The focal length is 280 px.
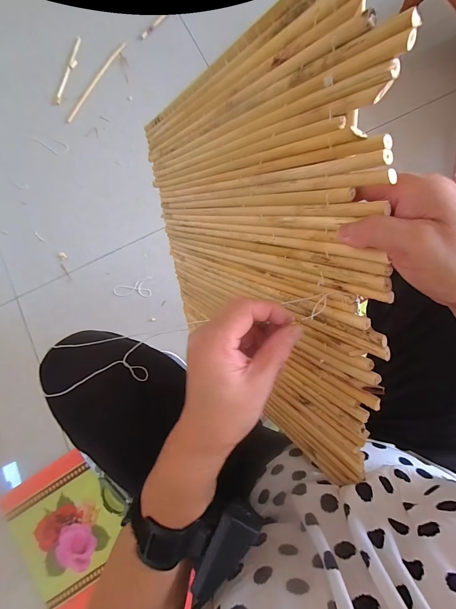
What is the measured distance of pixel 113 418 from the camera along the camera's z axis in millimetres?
361

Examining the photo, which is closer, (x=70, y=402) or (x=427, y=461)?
(x=70, y=402)

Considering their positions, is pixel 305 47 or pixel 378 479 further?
pixel 378 479

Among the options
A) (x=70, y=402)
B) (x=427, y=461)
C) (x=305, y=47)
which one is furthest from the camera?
(x=427, y=461)

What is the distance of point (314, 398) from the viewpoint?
0.298 m

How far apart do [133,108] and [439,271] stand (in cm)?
102.2

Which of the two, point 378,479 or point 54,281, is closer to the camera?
point 378,479

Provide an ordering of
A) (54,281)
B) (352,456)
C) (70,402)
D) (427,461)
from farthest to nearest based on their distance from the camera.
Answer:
(54,281), (427,461), (70,402), (352,456)

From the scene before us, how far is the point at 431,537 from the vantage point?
205 mm

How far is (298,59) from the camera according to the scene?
0.211m

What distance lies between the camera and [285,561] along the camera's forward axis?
240 mm

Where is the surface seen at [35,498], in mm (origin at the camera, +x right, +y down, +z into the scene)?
(-456, 459, 673)

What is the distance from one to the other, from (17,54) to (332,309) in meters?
1.268

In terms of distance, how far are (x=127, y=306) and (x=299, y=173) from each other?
640 millimetres

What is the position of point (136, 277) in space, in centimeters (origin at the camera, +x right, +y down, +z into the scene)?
(-25.2, -7.5, 78.3)

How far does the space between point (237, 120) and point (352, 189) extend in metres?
0.157

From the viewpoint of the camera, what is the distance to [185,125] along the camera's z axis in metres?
0.385

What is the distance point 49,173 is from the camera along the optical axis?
848 millimetres

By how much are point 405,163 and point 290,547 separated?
950mm

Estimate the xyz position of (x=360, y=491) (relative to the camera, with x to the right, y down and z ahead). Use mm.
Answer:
(123, 173, 263)

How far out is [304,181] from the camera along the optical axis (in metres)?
0.237

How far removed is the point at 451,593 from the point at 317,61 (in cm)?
35.1

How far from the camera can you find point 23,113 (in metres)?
0.870
